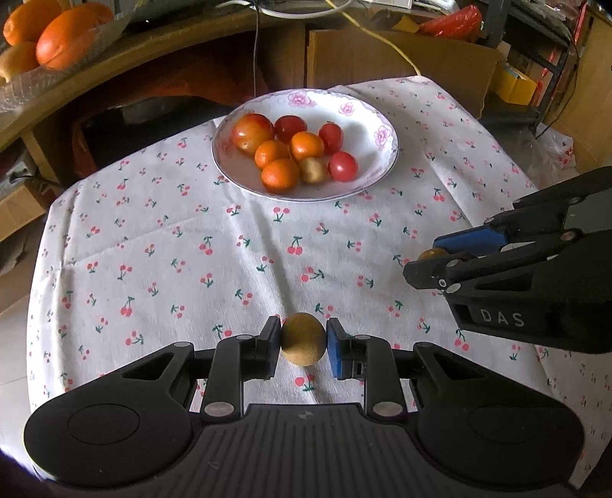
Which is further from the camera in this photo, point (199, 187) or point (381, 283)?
point (199, 187)

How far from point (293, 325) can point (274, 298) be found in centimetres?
6.7

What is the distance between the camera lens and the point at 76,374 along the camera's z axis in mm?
165

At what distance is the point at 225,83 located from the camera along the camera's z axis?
37.2 centimetres

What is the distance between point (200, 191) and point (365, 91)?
0.270 m

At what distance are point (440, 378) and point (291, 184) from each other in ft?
0.629

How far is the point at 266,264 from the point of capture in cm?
21.8

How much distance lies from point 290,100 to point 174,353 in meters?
0.304

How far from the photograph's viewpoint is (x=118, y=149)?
0.343 m

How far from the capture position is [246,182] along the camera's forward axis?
23.0 cm

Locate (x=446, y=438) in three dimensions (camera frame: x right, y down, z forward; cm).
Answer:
(3.0, 3.8, 4.6)

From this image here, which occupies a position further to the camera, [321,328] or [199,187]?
[199,187]

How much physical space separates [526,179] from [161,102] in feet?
1.731

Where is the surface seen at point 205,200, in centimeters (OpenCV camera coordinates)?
(-9.3, -5.5, 25.5)

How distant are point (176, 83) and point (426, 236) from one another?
1.236 ft

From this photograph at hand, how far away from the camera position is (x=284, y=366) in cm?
18.2

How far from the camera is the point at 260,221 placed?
240 mm

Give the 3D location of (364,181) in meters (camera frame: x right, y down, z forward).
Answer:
(0.051, -0.067, 0.239)

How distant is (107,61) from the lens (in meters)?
0.202

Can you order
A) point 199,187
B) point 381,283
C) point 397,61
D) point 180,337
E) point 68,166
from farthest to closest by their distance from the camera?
1. point 397,61
2. point 68,166
3. point 199,187
4. point 381,283
5. point 180,337

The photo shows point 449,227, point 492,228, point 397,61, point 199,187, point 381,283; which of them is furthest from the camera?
point 397,61

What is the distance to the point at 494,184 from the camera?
268mm
